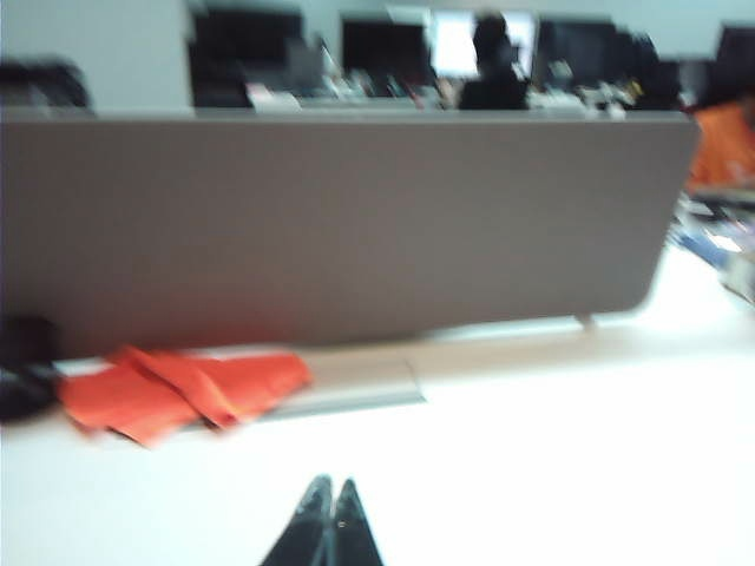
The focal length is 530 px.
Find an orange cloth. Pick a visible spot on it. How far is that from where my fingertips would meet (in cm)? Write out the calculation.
Where the fingertips would meet: at (335, 499), depth ≈ 9.5 cm
Orange cloth: at (153, 394), depth ≈ 67.2 cm
Ahead = object depth - fingertip depth = 67.2 - 9.5 = 57.7 cm
Right of the fingertips ≈ -28.2 cm
Down from the fingertips ≈ 10.0 cm
Total distance = √(ahead² + right² + down²) = √(57.7² + (-28.2)² + 10.0²) = 65.0 cm
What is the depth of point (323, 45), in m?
3.854
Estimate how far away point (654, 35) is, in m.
4.235
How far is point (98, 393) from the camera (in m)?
0.664
